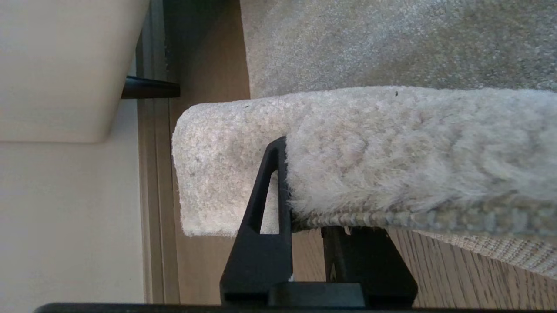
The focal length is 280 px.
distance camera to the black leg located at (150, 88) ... 0.687 meters
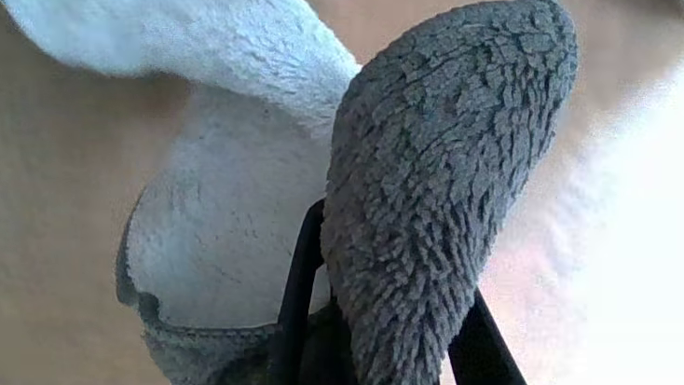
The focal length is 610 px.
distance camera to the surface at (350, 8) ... 0.308 meters
